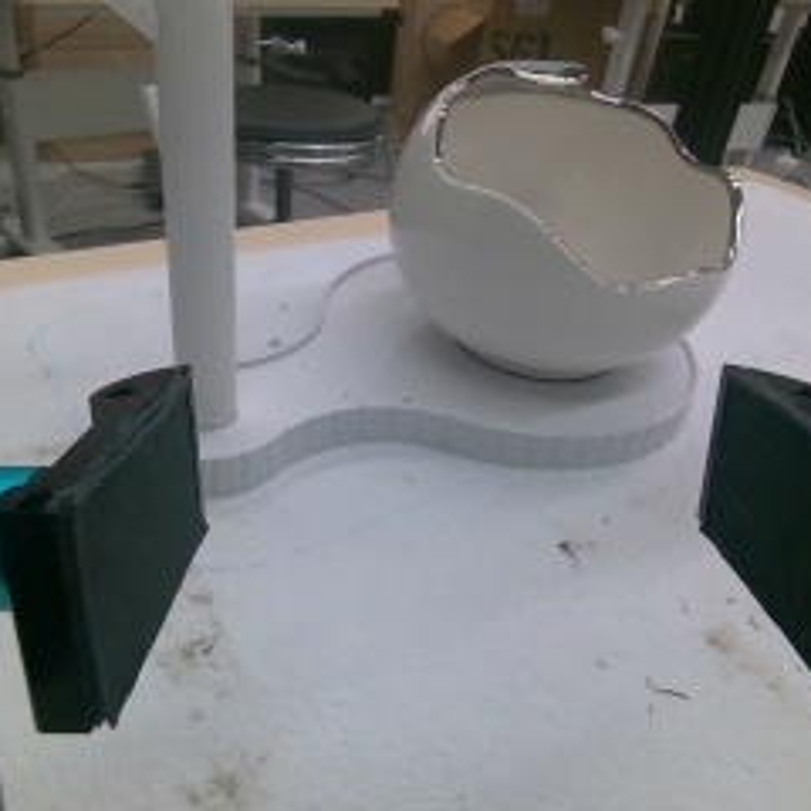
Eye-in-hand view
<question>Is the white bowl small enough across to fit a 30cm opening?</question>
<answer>yes</answer>
